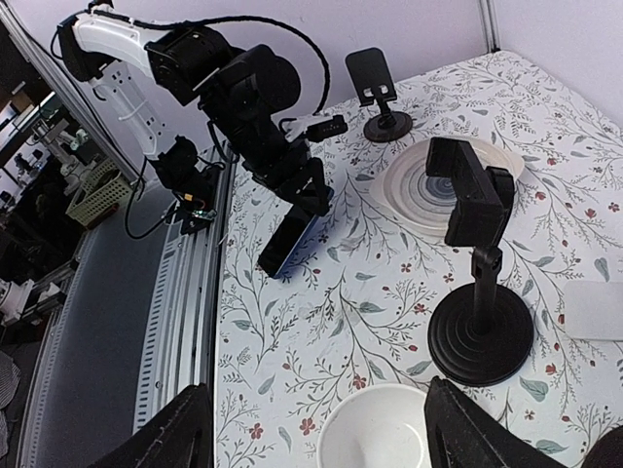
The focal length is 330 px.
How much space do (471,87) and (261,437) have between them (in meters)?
0.686

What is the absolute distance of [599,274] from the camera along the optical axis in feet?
0.891

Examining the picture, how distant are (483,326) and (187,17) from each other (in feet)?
2.537

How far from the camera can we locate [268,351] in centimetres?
39.0

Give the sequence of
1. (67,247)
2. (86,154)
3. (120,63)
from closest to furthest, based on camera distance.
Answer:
(120,63), (86,154), (67,247)

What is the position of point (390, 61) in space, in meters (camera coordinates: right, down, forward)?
(0.187, -0.406, 0.708)

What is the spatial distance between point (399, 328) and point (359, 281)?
0.083 m

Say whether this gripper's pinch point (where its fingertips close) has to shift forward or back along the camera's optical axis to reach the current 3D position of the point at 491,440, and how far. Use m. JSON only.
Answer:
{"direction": "back", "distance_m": 0.036}

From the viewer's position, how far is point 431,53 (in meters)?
0.692

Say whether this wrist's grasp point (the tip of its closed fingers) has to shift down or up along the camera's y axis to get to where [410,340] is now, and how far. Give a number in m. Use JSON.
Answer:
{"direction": "down", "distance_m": 0.063}

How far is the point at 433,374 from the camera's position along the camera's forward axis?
0.297m

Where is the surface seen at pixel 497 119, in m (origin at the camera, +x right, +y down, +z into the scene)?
(0.316, -0.192, 0.484)

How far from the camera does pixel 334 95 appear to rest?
762 mm

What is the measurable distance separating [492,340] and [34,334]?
1.105 meters

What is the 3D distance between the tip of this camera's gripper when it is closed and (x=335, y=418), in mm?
200

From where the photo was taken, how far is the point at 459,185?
168 mm

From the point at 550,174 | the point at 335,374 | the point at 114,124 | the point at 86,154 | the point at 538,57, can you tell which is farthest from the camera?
the point at 86,154

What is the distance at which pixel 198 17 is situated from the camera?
23.32 inches

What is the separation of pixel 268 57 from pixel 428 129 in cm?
34.8

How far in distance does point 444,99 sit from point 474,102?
0.062 metres

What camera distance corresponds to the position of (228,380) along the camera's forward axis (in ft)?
1.256

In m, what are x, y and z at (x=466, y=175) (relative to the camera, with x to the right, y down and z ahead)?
(0.082, -0.030, 0.162)

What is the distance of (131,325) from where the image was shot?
1.702 feet

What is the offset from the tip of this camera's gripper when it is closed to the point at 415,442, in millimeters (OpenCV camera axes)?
(92, 138, 157)

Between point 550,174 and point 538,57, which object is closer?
point 550,174

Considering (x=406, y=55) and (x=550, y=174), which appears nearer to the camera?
(x=550, y=174)

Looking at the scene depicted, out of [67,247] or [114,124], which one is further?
[67,247]
